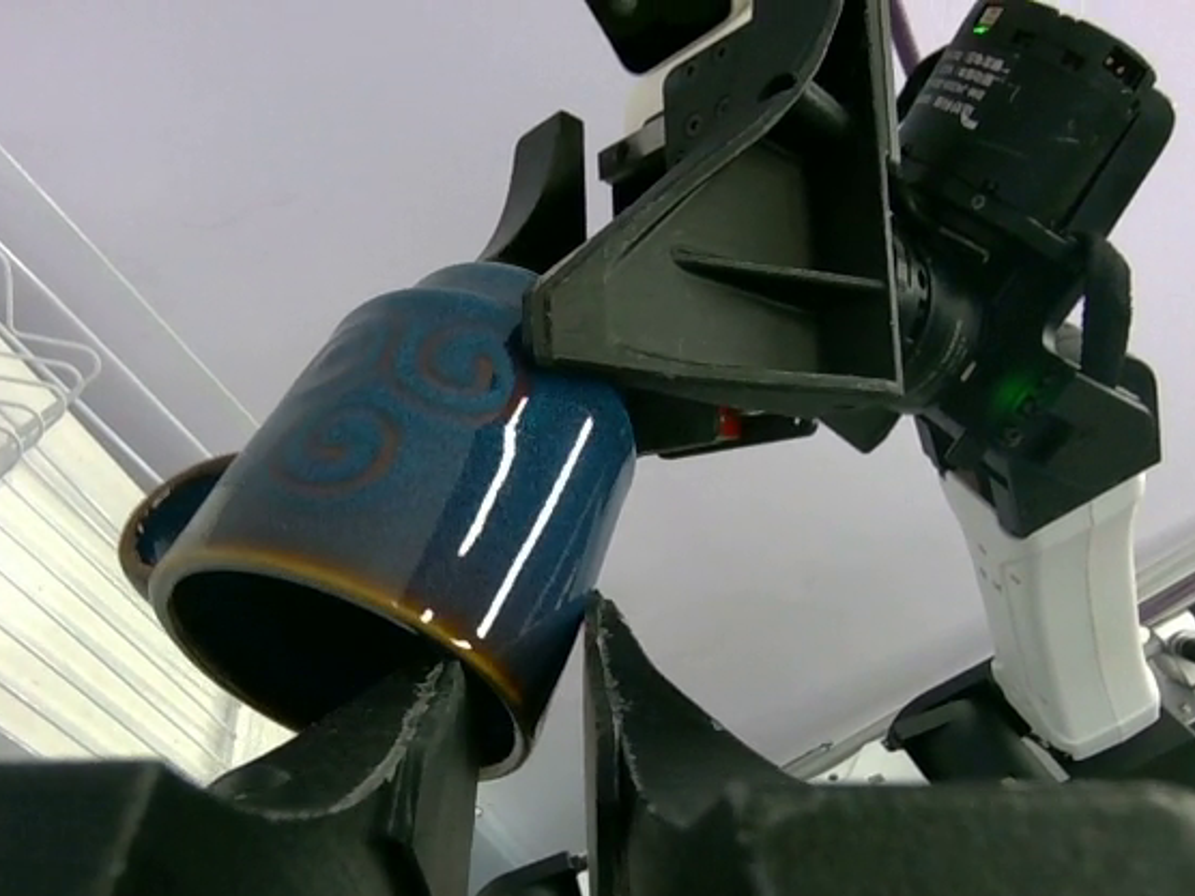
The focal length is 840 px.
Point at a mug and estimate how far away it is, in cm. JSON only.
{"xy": [420, 506], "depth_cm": 11.8}
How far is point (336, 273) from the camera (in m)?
0.603
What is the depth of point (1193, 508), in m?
0.739
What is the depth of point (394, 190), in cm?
58.6
